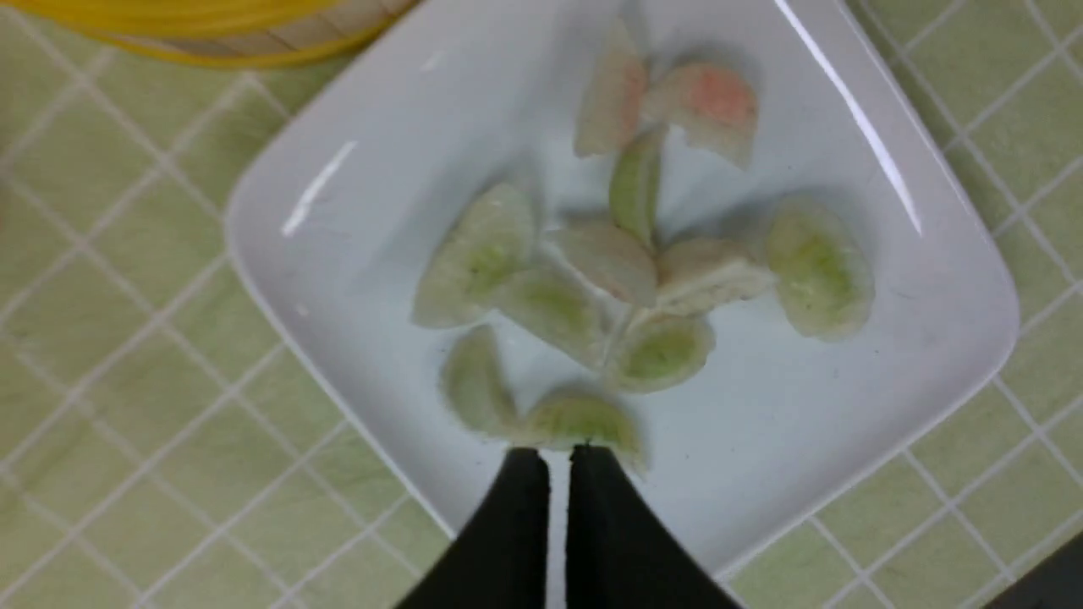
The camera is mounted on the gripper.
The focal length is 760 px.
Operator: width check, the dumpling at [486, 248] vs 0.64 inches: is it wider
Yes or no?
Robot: Yes.
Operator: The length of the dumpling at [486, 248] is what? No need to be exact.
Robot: I'd guess 2 inches.
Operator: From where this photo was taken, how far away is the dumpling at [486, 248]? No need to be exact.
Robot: About 11 inches.
